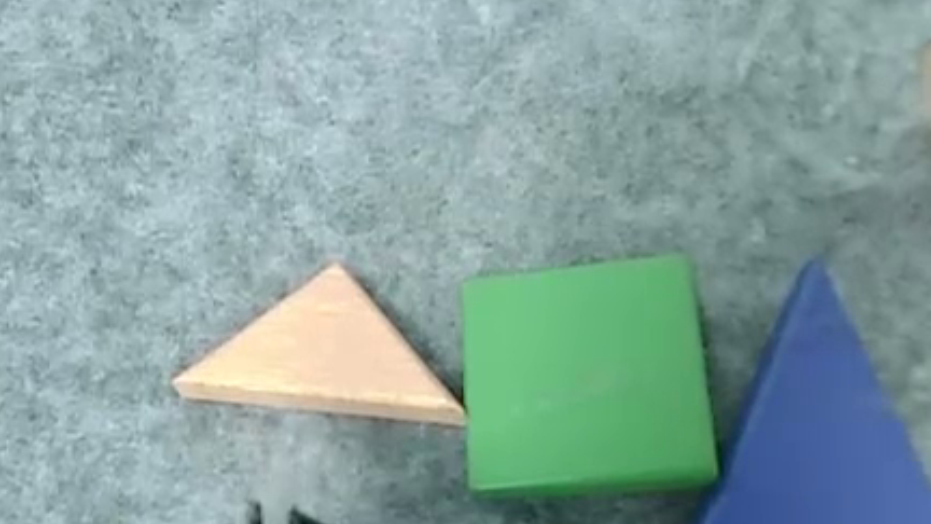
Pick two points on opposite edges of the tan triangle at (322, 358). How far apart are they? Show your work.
True size ≈ 2.7 cm
Edges: (317, 411), (333, 263)
Size in pixels = √((333 − 317)² + (411 − 263)²) = 149 px
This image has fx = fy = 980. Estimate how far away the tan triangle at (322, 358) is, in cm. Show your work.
Distance from the camera = focal length × true size ÷ size in pixels = 980 × 2.7 ÷ 149 = 17.8 cm
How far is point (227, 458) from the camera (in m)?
0.177
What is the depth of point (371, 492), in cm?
16.9
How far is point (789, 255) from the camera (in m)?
0.168
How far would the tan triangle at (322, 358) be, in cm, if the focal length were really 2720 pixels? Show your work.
Distance from the camera = focal length × true size ÷ size in pixels = 2720 × 2.7 ÷ 149 = 49.3 cm
